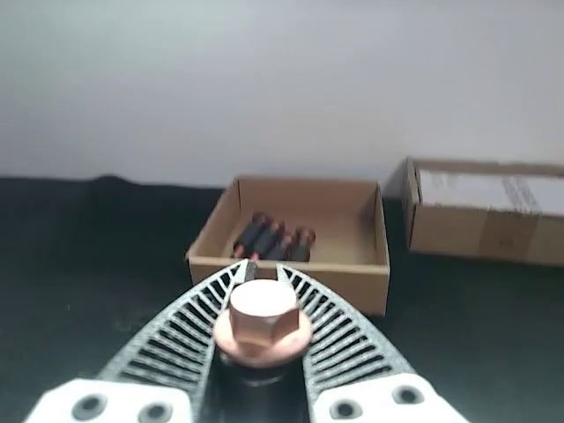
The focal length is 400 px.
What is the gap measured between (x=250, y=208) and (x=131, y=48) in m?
0.220

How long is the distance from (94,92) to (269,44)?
219 mm

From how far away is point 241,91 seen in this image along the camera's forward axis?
0.447 meters

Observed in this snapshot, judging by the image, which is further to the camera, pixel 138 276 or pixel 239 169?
pixel 239 169

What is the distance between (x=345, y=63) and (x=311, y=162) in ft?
0.382

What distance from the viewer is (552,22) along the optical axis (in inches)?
14.53

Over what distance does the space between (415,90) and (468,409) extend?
0.988 feet

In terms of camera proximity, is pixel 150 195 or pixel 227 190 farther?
pixel 150 195

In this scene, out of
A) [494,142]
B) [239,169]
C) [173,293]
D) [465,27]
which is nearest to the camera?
[173,293]

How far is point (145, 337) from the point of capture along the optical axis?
0.305 feet

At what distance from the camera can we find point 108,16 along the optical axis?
0.432 m

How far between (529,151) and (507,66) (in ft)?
0.319

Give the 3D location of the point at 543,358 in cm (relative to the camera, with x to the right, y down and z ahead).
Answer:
(18.0, 10.4, 27.2)

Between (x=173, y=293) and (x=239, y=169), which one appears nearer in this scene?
(x=173, y=293)

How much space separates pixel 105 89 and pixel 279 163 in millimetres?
223

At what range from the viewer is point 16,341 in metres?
0.291

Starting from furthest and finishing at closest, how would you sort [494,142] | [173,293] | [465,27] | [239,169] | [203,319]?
[239,169]
[494,142]
[465,27]
[173,293]
[203,319]

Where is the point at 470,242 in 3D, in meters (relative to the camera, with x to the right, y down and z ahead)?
(0.173, 0.034, 0.364)

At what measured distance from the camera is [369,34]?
15.69 inches

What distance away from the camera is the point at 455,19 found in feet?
1.250

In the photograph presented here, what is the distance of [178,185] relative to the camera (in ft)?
1.704

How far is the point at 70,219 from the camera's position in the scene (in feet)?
1.447

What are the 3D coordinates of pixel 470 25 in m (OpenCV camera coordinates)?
(0.182, -0.170, 0.382)
